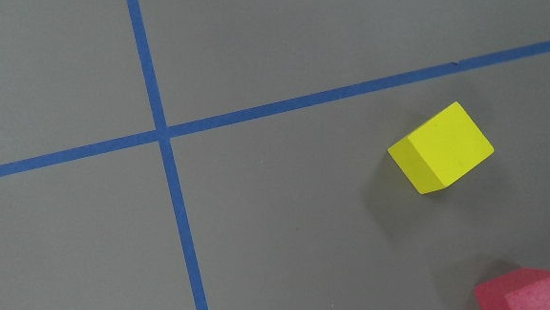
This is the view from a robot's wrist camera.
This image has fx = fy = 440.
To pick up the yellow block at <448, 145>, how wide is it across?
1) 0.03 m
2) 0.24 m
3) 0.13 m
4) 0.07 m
4
